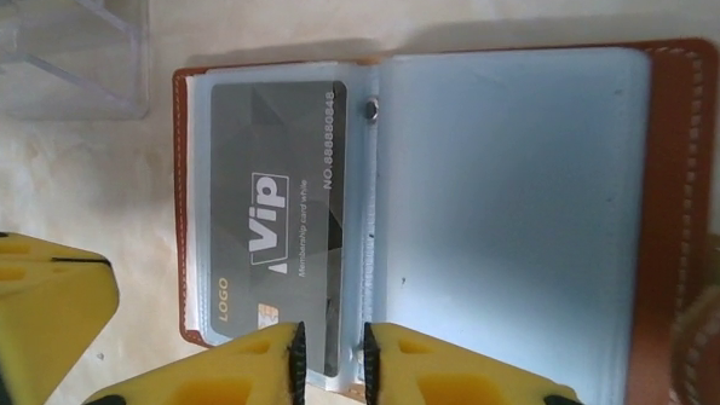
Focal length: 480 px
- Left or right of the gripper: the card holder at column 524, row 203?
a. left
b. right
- b. right
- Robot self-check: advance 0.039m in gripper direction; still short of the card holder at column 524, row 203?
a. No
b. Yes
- a. No
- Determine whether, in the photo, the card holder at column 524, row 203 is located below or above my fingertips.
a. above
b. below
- a. above
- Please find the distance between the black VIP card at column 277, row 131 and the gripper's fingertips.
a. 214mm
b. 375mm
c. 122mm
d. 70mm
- d. 70mm
